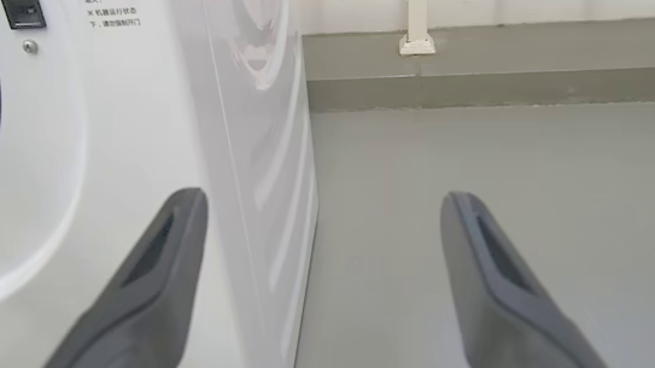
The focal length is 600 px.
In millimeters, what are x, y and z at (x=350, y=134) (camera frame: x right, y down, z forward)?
(41, -86, 1006)

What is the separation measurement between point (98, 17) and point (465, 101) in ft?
2.744

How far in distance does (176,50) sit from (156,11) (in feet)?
0.077

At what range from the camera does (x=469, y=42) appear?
112.6 cm

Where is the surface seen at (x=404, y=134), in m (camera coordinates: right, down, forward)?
(0.131, -0.084, 0.993)

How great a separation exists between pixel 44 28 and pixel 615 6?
1.097 meters

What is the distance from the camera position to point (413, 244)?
78.2cm

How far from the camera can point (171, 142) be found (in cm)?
34.2

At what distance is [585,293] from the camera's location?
0.691m

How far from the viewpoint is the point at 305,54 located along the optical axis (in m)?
1.126

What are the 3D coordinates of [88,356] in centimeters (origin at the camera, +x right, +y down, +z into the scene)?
(-2.7, 1.9, 6.8)

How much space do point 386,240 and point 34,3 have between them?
565 millimetres

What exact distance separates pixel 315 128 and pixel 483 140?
0.280 meters

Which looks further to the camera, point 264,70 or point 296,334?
point 296,334

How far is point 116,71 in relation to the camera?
31.7 cm

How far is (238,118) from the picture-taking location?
0.417 meters

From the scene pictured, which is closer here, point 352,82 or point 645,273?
point 645,273

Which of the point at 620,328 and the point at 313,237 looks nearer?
the point at 620,328

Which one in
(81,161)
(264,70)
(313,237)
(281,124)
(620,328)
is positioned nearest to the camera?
(81,161)

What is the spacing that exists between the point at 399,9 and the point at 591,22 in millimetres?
378

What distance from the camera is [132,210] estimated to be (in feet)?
1.227

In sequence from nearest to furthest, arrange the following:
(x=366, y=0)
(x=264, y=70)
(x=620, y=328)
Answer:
(x=264, y=70), (x=620, y=328), (x=366, y=0)

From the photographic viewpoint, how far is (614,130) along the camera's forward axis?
3.093 feet
